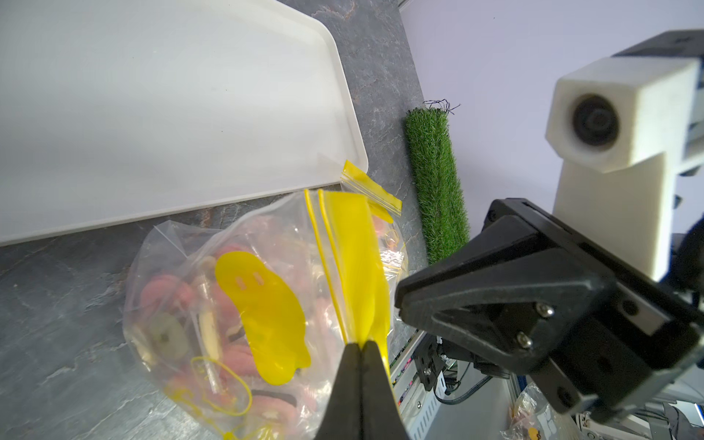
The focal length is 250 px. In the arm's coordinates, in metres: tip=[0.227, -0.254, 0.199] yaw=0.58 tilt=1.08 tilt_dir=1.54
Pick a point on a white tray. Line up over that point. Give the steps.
White tray: pixel (174, 106)
Where the gripper would land: (201, 331)
Gap right in the picture ≈ -0.058 m
Gap up in the picture ≈ 0.179 m
Picture right, in the arm's axes = (cos(yaw), sin(yaw)) = (cos(0.58), sin(0.58)) = (0.836, 0.548)
Picture up, in the arm's axes = (-sin(yaw), cos(yaw)) = (-0.548, 0.836)
Move = gap right × picture right + gap up × picture up = -0.058 × (0.836, 0.548) + 0.179 × (-0.548, 0.836) = (-0.147, 0.118) m
Target = tip + move = (0.227, -0.254) + (-0.147, 0.118) = (0.080, -0.136) m
Length of the move = √((-0.147)² + 0.118²) = 0.189 m
Lined up already (within 0.02 m)? 0.189 ≥ 0.02, so no
